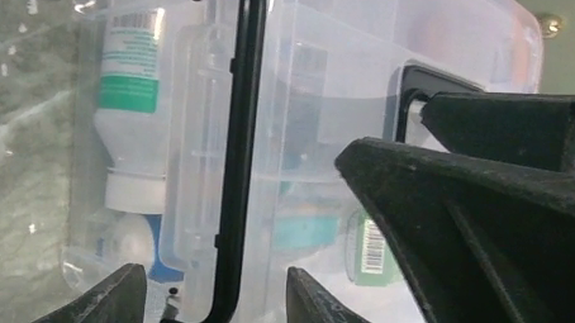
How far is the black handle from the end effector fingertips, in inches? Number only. 2.4
